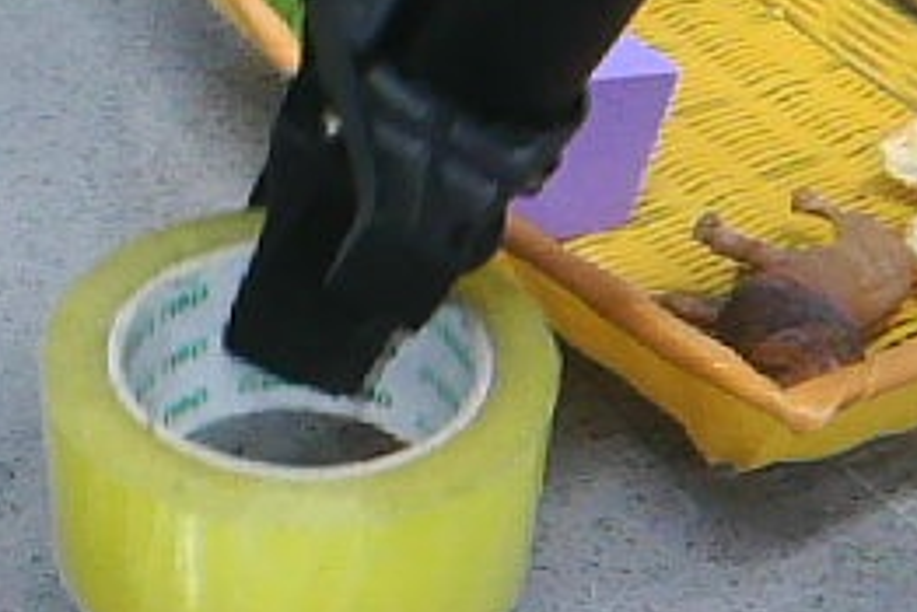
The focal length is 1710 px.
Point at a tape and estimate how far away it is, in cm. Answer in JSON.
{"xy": [271, 568], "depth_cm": 33.4}
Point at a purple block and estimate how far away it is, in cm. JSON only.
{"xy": [596, 183], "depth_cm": 56.0}
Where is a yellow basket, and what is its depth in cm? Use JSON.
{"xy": [799, 68], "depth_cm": 69.0}
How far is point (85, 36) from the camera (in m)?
0.673
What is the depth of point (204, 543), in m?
0.332
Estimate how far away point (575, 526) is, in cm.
47.4
